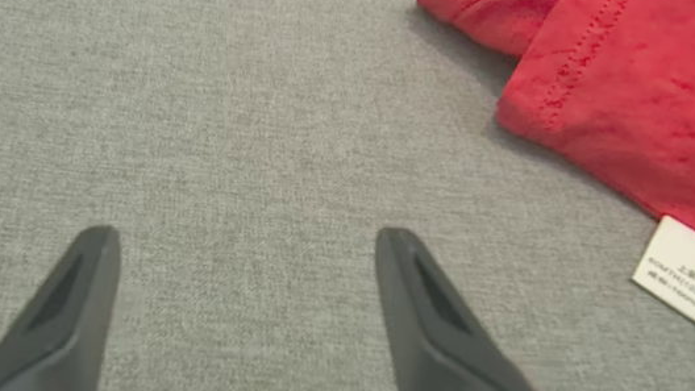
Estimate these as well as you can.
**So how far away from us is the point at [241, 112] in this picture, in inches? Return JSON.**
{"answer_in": 7.8}

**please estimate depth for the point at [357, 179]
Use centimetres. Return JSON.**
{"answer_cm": 19.3}

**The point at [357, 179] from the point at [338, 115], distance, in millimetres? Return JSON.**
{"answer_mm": 28}

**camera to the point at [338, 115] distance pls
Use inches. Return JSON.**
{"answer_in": 8.3}

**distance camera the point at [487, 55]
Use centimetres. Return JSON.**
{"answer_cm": 26.3}

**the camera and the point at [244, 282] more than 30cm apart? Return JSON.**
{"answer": false}

